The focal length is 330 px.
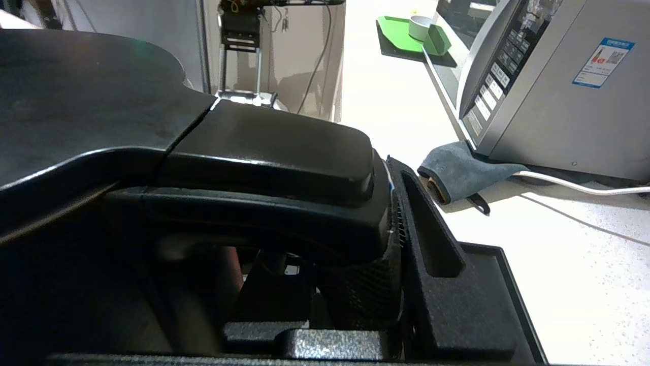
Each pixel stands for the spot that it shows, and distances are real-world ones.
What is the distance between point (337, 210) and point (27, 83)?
7.4cm

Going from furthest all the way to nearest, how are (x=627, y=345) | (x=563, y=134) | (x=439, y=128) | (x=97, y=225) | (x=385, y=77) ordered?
(x=385, y=77) > (x=439, y=128) > (x=563, y=134) > (x=627, y=345) > (x=97, y=225)

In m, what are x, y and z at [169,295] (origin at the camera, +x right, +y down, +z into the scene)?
(-0.038, 0.027, 0.079)

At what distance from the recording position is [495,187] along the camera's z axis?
55.5 cm

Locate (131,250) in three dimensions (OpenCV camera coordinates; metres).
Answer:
(-0.040, 0.014, 0.067)

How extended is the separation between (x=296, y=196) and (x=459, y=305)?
3.8 centimetres

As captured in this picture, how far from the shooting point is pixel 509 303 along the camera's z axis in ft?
1.27

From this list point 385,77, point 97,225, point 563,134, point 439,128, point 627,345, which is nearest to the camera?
point 97,225

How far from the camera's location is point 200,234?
6.5cm

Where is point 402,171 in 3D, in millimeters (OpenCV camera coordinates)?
(25, -4, 107)

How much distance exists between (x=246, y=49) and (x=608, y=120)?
3.831 feet

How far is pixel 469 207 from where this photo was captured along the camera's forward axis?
0.51 metres

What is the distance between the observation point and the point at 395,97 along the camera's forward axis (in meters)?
0.74

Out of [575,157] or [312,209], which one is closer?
[312,209]

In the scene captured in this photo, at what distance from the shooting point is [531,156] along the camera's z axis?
56.9 cm

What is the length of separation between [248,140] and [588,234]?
61.9cm

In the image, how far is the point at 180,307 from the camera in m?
0.08

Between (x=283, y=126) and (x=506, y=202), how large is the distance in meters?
0.55

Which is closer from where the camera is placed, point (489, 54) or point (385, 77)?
point (489, 54)

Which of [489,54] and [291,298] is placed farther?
[489,54]

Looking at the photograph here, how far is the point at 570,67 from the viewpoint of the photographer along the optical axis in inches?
17.89

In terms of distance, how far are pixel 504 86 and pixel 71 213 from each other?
0.57 metres

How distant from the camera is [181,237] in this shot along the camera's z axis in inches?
2.61
